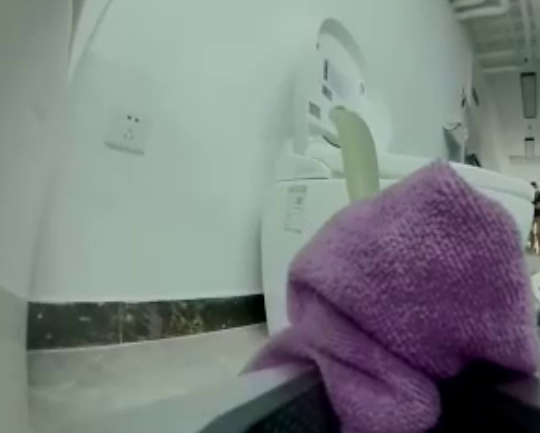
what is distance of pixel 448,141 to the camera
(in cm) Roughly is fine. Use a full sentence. Looking through the camera, pixel 448,141 is about 180 centimeters away.
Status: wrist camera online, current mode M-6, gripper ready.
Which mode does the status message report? The status message reports mode M-6.
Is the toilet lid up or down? Raised up
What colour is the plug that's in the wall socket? There is no plug in the wall socket; it is empty.
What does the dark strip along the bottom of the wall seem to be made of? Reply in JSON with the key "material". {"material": "marble or similar stone"}
